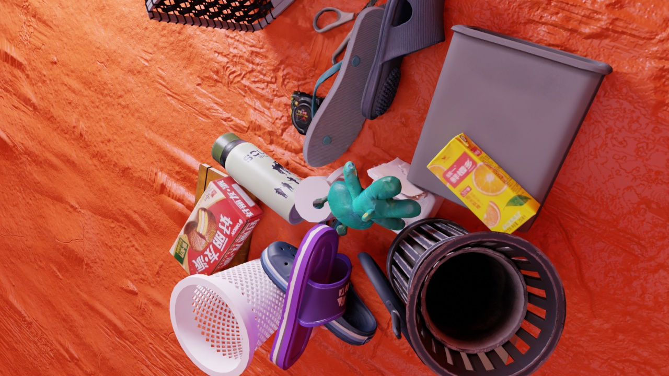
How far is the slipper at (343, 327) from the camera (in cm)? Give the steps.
Opposite edges: (266, 247), (373, 336)
Physical size across the view ~ 25.4 cm
Size in the image = sqrt((373 - 266)**2 + (336 - 247)**2) = 139 px
Focal length ~ 480 px
Distance from the camera = focal length * physical size / size in the image = 480 * 25.4 / 139 = 87.7 cm
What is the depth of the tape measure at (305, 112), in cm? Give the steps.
Opposite edges: (320, 97), (301, 134)
Physical size across the view ~ 7.3 cm
Size in the image = sqrt((320 - 301)**2 + (134 - 97)**2) = 42 px
Distance from the camera = focal length * physical size / size in the image = 480 * 7.3 / 42 = 83.4 cm
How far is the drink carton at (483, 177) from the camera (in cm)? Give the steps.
Opposite edges: (442, 148), (524, 223)
Physical size across the view ~ 14.1 cm
Size in the image = sqrt((524 - 442)**2 + (223 - 148)**2) = 111 px
Distance from the camera = focal length * physical size / size in the image = 480 * 14.1 / 111 = 61.0 cm
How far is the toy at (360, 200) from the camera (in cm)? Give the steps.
Opposite edges: (345, 163), (404, 227)
Physical size across the view ~ 12.3 cm
Size in the image = sqrt((404 - 345)**2 + (227 - 163)**2) = 87 px
Distance from the camera = focal length * physical size / size in the image = 480 * 12.3 / 87 = 67.9 cm
